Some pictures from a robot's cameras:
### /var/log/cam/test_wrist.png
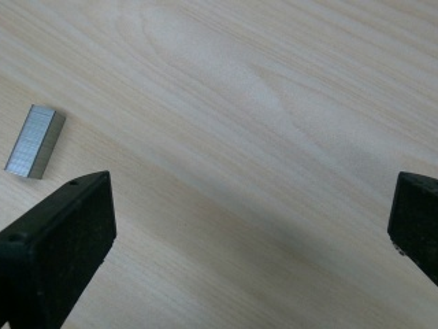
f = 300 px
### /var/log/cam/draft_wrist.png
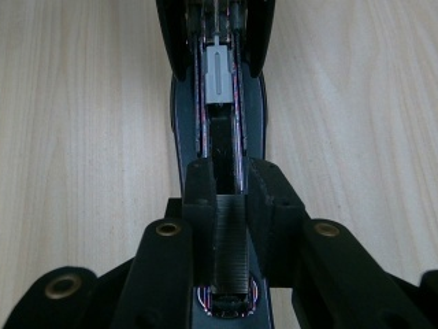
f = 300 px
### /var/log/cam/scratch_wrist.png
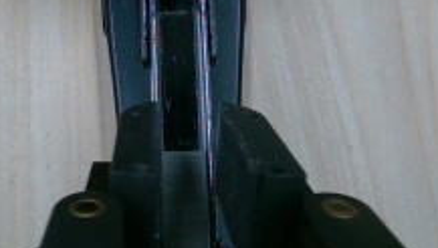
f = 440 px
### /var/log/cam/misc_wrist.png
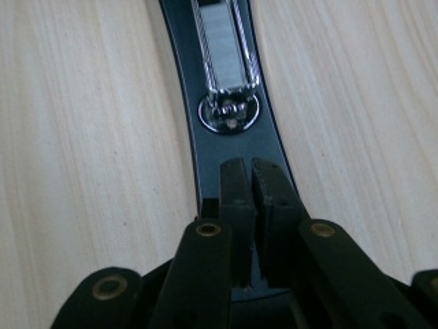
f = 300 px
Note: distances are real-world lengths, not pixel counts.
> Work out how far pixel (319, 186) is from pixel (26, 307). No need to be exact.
6 in
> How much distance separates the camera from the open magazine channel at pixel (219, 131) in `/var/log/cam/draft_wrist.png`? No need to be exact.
5 in
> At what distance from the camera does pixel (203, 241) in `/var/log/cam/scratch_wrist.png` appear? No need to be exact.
4 in
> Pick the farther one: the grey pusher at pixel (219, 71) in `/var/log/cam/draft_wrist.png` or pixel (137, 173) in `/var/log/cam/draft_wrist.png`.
pixel (137, 173) in `/var/log/cam/draft_wrist.png`
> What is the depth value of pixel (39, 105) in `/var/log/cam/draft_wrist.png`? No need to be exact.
7 in
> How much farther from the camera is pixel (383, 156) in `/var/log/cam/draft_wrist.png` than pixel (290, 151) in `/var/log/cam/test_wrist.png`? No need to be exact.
1 in
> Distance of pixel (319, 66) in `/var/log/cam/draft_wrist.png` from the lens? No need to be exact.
7 in
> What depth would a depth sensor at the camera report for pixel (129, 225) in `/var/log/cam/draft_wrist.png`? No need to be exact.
6 in
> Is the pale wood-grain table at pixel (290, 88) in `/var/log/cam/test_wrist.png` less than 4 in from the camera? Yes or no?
no
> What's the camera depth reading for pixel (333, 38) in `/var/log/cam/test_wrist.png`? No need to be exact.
6 in
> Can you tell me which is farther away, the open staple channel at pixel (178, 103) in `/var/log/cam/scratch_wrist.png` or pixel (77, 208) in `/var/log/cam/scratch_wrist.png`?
the open staple channel at pixel (178, 103) in `/var/log/cam/scratch_wrist.png`
